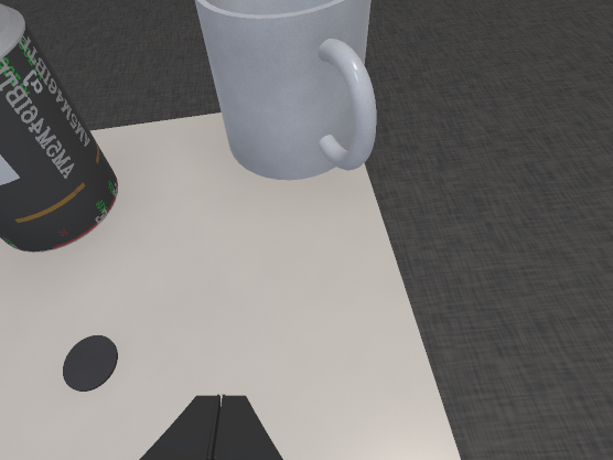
(1) Sighting down the gripper, is the coin within 32 millimeters of that line? Reply YES or NO.
Solution: NO
(2) can u tell if the point at column 591, row 447 is left or right of gripper
Solution: Right.
(3) How do I reposition the tool tip sideways and up or down so it's aimed at the mug?
Solution: The move is 24 millimeters to the right and 105 millimeters up.
(4) What is the lateral distance, with direction, from the gripper tips to the can?
Solution: Approximately 97 millimeters to the left.
(5) How far in front of the end effector tip, along its axis, is the mug?
Solution: I'd say 91 millimeters.
(6) is it lined up with the point at column 189, row 264 within 50 millimeters or not
Reply YES or NO.
Solution: YES
(7) If the hand keeps moving straight where it points, how far until the fingertips are level with the can?
Solution: 71 millimeters from the fingertips.
